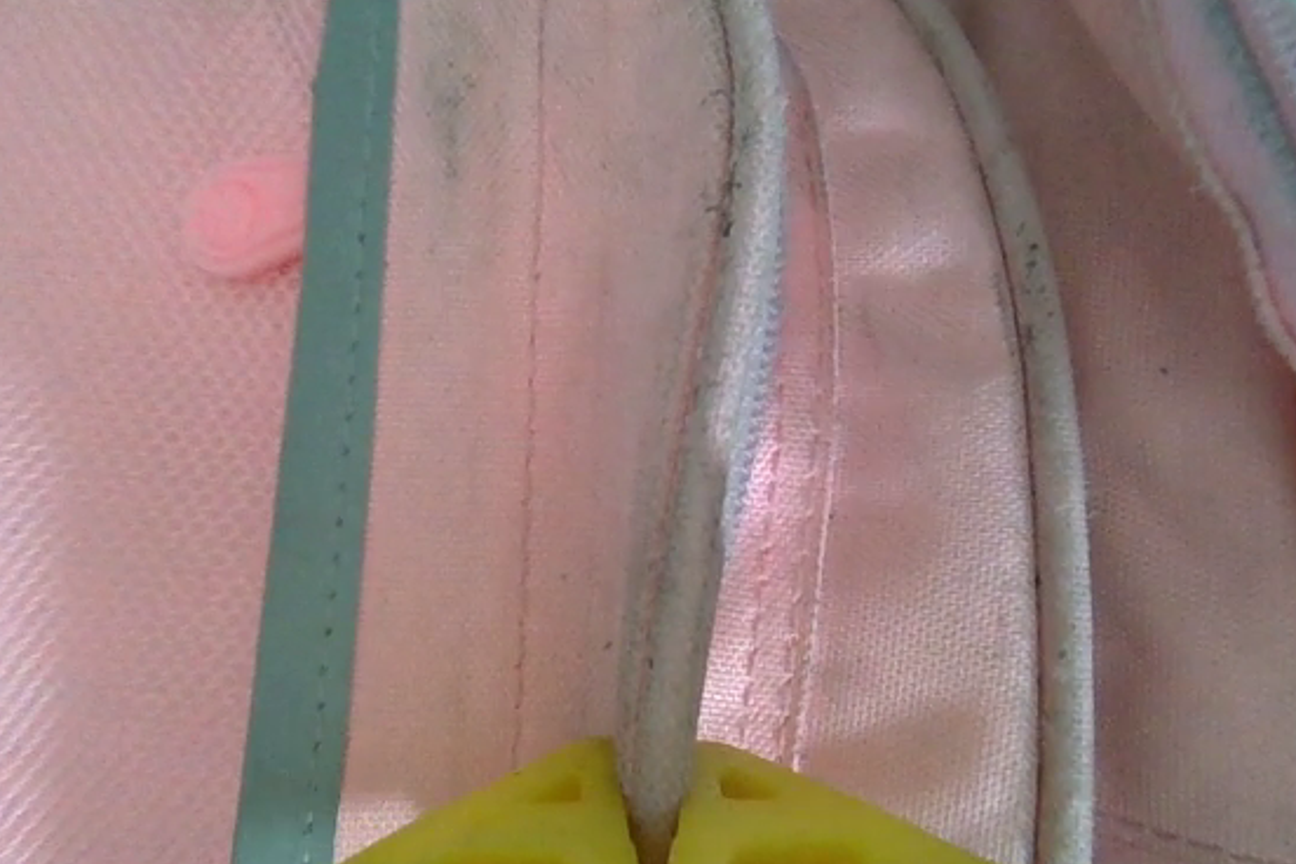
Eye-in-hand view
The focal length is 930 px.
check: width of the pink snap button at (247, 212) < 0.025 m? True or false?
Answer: True
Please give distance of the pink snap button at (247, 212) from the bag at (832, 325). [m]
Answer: 0.068 m
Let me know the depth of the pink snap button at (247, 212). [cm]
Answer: 10.5 cm
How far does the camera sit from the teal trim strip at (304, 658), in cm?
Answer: 9.8 cm
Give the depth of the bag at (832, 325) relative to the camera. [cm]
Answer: 10.8 cm
